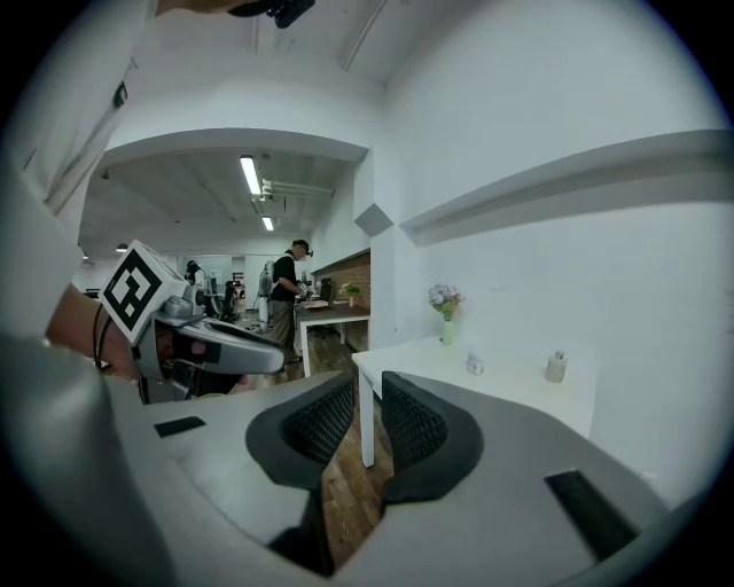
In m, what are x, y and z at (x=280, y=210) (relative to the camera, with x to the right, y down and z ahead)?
(-2.350, -2.101, 4.085)

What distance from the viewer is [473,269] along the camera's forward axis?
83.7 cm

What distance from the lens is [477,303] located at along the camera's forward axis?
0.814m

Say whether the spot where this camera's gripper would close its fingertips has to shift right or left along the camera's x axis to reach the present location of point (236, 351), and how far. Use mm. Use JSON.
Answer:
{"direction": "left", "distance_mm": 105}

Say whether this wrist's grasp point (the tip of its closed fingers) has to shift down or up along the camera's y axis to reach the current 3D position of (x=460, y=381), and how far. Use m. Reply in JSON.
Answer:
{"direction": "down", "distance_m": 0.257}

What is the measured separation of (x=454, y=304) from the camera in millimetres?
766

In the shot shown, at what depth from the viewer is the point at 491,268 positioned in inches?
29.17

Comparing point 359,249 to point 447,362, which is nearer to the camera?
point 447,362

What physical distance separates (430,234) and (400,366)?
87.3 centimetres

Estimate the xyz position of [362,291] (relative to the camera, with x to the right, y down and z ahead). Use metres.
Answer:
(-0.082, 0.027, 2.265)

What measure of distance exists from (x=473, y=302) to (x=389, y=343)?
0.671 metres

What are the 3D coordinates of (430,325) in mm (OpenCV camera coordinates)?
(418, 241, 1136)

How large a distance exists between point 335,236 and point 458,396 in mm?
3176

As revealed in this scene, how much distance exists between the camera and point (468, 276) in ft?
2.834

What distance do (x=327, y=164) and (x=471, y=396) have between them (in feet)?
11.850

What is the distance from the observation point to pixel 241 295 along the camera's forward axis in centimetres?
456.0

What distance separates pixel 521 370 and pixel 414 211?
0.986m

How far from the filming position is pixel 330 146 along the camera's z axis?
3.747 feet

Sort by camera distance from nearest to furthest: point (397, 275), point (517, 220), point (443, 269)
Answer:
point (517, 220), point (443, 269), point (397, 275)

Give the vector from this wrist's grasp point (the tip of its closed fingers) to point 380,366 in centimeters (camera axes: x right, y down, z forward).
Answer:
(5.0, 25.0, 54.7)

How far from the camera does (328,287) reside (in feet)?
11.705

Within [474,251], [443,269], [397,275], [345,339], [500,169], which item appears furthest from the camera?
[345,339]

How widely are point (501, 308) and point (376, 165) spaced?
47.50 inches

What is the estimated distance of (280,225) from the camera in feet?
16.109

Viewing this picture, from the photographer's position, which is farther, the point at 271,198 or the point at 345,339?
the point at 271,198

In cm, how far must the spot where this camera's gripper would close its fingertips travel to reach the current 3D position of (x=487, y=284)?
88.4

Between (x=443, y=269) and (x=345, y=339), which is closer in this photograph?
(x=443, y=269)
